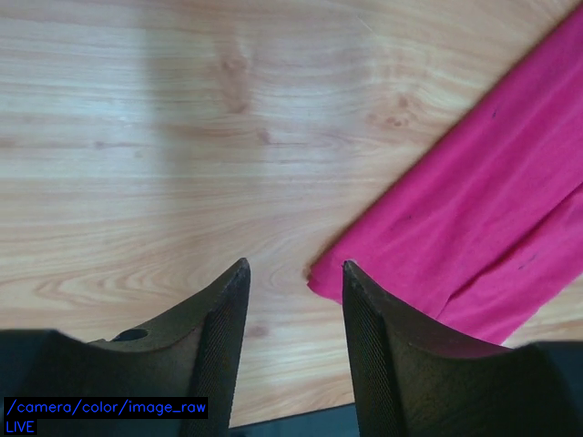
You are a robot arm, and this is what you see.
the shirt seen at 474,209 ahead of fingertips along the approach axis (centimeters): 8.3
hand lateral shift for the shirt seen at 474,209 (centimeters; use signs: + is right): 12.2
